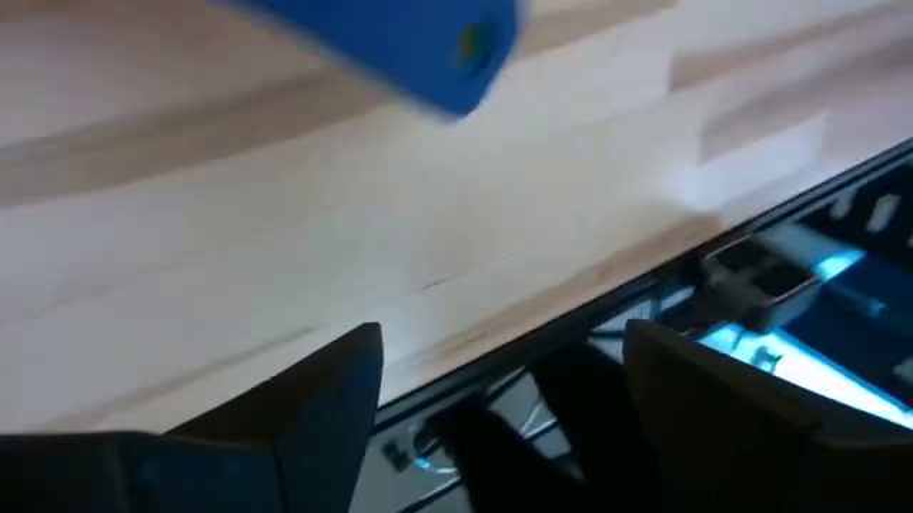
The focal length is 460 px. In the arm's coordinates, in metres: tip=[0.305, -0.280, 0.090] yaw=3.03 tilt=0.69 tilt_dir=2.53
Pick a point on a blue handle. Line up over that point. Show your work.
Blue handle: at (428, 52)
Spot straight below the gripper: (357, 206)
Offset right in the image: about -0.003 m
Offset up in the image: about 0.061 m
Image right, in the arm's axes = (cos(yaw), sin(yaw)) = (cos(3.03), sin(3.03)) = (-0.994, 0.111)
Image up, in the arm's axes = (-sin(yaw), cos(yaw)) = (-0.111, -0.994)
Move = offset right * image right + offset up * image up = -0.003 * (-0.994, 0.111) + 0.061 * (-0.111, -0.994) = (-0.004, -0.061) m
Target = tip + move = (0.305, -0.280) + (-0.004, -0.061) = (0.301, -0.341) m
Length of the move = sqrt((-0.004)^2 + (-0.061)^2) = 0.061 m
Lined up before moving (within 0.02 m)? 0.061 >= 0.02, so no
